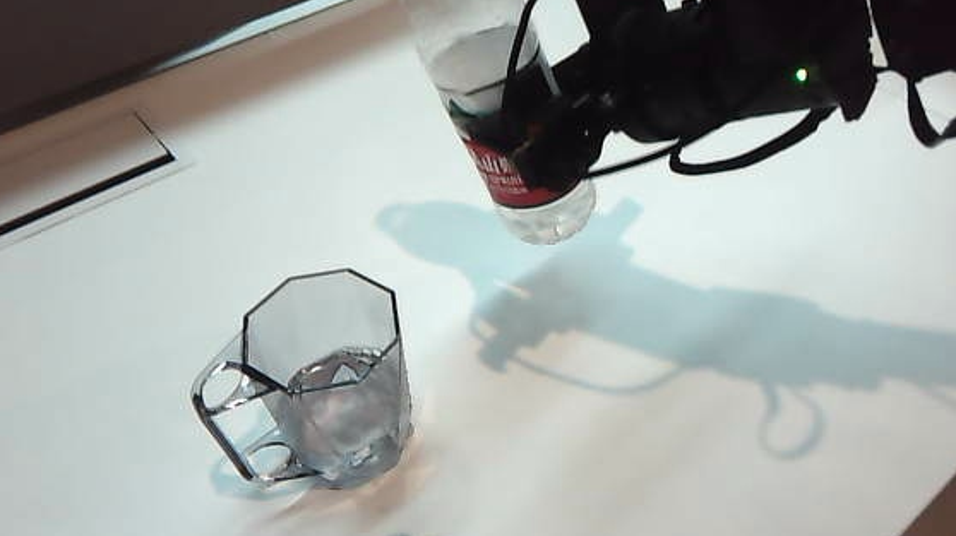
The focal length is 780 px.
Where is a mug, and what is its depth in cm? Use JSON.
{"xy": [314, 357], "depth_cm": 45.2}
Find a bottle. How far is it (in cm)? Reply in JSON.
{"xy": [463, 11], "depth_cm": 38.0}
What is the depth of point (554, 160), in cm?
38.7
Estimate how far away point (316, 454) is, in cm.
40.9
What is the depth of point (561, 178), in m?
0.40
